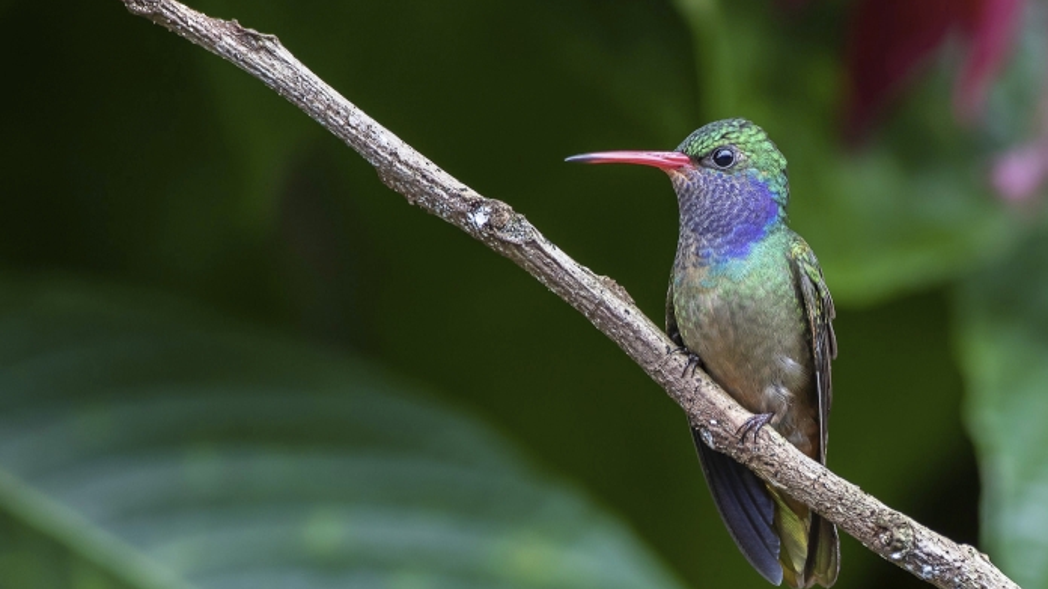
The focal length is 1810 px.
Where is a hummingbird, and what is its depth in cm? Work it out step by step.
Location: (752, 332)
Opposite edges: (711, 124), (801, 585)
Span in the image = sqrt((801 - 711)**2 + (585 - 124)**2) = 470 px
Physical span ~ 7.5 cm
Depth = focal length * physical span / span in the image = 1810 * 7.5 / 470 = 28.9 cm
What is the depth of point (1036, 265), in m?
0.44
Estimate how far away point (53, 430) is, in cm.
41.5
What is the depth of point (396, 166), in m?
0.22
